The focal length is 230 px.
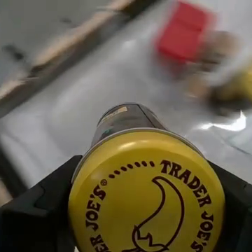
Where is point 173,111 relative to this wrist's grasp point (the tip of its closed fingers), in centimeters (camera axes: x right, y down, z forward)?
(6.1, -4.0, 21.3)

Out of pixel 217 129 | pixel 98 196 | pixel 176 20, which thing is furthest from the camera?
pixel 217 129

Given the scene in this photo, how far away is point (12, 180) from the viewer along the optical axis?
0.311 m

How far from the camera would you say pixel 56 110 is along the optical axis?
1.087 feet

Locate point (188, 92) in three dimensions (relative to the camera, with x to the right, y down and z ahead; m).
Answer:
(0.072, -0.038, 0.264)

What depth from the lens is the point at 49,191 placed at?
0.067m

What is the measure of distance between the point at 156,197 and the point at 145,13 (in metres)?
0.329

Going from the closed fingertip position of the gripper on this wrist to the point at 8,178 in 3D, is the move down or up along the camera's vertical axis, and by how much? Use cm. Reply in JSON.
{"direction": "down", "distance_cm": 5.4}

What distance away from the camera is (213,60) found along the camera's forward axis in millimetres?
277

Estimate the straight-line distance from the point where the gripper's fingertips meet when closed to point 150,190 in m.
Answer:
0.043

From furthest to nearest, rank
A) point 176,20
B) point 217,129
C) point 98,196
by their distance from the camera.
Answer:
1. point 217,129
2. point 176,20
3. point 98,196

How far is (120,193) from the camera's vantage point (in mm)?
66

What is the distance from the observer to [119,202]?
6.6 centimetres

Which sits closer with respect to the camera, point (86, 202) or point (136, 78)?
point (86, 202)

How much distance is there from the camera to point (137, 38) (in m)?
0.334

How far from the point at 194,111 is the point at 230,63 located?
8.6 cm

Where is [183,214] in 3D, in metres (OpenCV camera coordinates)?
(0.017, 0.026, 0.068)

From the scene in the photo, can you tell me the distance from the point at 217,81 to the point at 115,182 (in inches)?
11.81

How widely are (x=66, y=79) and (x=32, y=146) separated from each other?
4.39 inches

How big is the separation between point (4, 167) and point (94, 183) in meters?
0.300

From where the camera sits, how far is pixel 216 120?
319mm

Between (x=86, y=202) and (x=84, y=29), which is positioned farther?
(x=84, y=29)

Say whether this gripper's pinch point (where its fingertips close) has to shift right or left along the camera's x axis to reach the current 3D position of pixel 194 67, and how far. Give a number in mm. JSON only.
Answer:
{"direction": "right", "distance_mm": 80}

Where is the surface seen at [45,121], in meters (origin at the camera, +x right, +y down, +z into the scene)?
(-0.119, -0.007, 0.331)

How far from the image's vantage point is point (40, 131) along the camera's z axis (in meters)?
0.330

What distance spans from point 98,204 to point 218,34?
0.876ft
